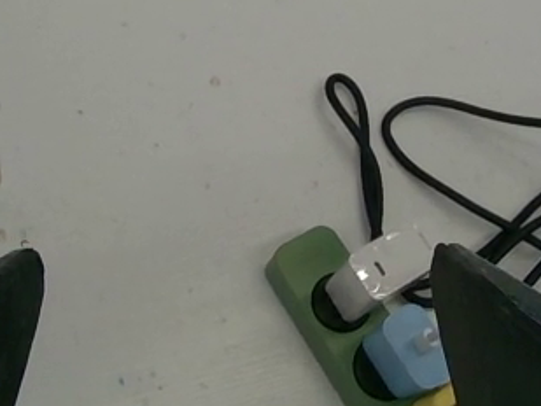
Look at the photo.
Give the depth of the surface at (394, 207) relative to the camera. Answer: Relative to the camera, the surface at (394, 207) sits at a depth of 0.479m.
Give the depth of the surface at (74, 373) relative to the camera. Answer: Relative to the camera, the surface at (74, 373) sits at a depth of 0.403m.
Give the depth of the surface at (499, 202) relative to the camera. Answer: Relative to the camera, the surface at (499, 202) sits at a depth of 0.495m.
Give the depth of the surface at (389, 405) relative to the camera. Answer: Relative to the camera, the surface at (389, 405) sits at a depth of 0.390m.
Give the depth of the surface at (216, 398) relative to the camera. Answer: Relative to the camera, the surface at (216, 398) sits at a depth of 0.410m.
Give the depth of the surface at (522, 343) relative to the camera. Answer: Relative to the camera, the surface at (522, 343) sits at a depth of 0.099m.
